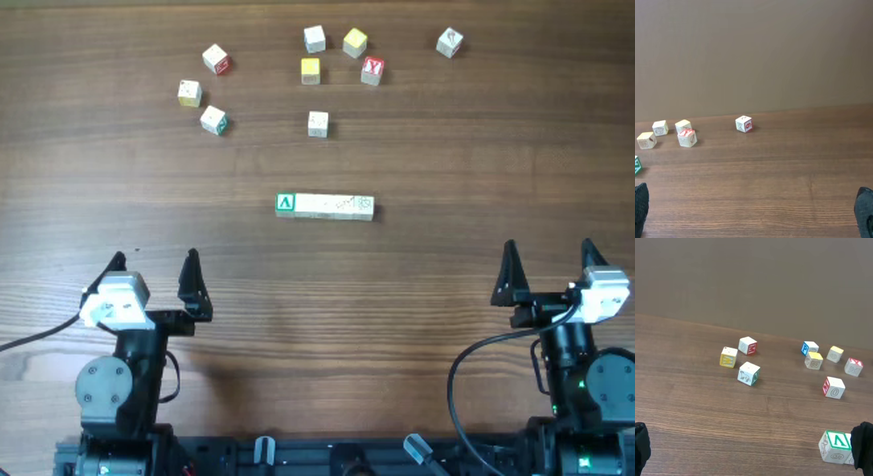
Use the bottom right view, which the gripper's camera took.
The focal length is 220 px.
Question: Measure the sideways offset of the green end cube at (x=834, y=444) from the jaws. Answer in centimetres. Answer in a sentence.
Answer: The left-right offset of the green end cube at (x=834, y=444) with respect to the end effector is 10.5 cm right.

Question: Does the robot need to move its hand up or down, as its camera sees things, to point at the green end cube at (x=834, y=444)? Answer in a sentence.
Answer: In my own camera frame, to point at the green end cube at (x=834, y=444) I have to go down.

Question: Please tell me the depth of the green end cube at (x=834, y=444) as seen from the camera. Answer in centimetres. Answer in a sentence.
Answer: The green end cube at (x=834, y=444) is at a depth of 28.2 cm.

